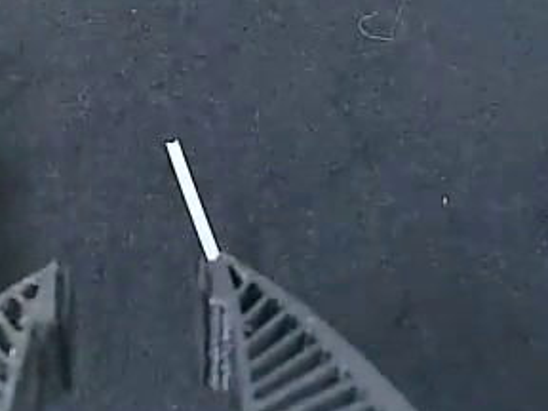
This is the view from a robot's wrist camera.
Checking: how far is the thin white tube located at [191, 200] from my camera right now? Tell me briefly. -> The thin white tube located at [191, 200] is at a depth of 9.1 in.
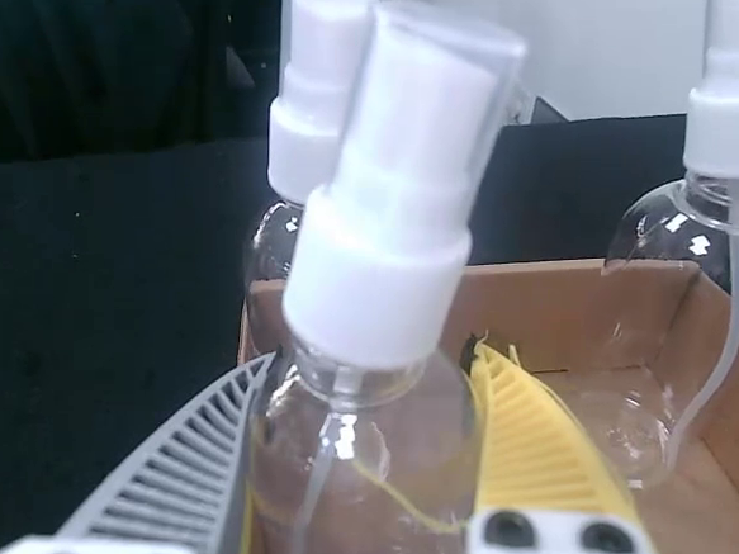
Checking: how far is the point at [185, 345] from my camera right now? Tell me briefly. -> The point at [185, 345] is at a depth of 9.8 in.
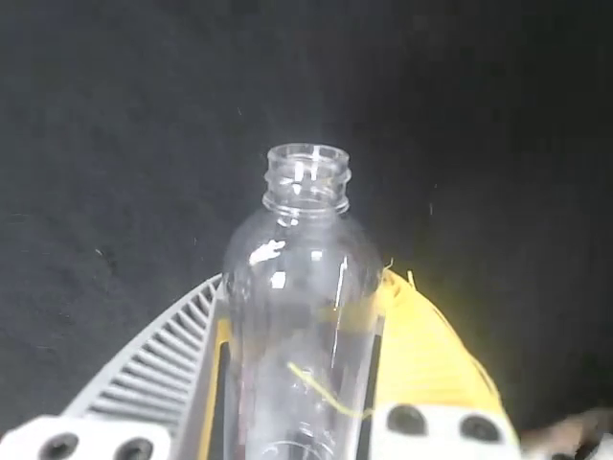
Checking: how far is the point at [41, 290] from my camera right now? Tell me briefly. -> The point at [41, 290] is at a depth of 8.7 in.
